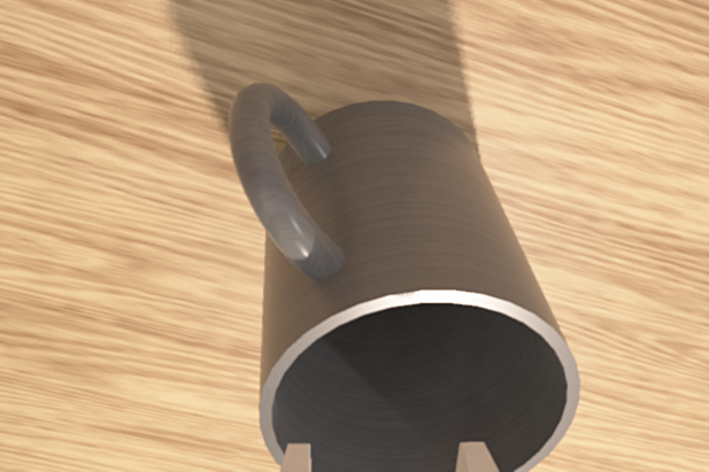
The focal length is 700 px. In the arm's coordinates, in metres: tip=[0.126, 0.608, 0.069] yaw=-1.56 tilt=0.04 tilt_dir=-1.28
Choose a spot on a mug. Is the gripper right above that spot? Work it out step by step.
Mug: pixel (391, 252)
Where the gripper would land: (340, 155)
Offset right in the image ≈ 0.006 m
Offset up in the image ≈ 0.017 m, after correcting for the viewing angle (in raw pixels, the point is below the landing spot)
Image right, in the arm's axes = (cos(yaw), sin(yaw)) = (cos(-1.56), sin(-1.56)) = (0.011, -1.000)
Image up, in the arm's axes = (-sin(yaw), cos(yaw)) = (1.000, 0.011)
Move = offset right · image right + offset up · image up = 0.006 · (0.011, -1.000) + 0.017 · (1.000, 0.011) = (0.017, -0.006) m
Target = tip + move = (0.126, 0.608) + (0.017, -0.006) = (0.143, 0.602) m
Distance to move = √(0.017² + (-0.006)²) = 0.018 m
Lined up (within 0.02 m)? 0.018 < 0.02, so yes
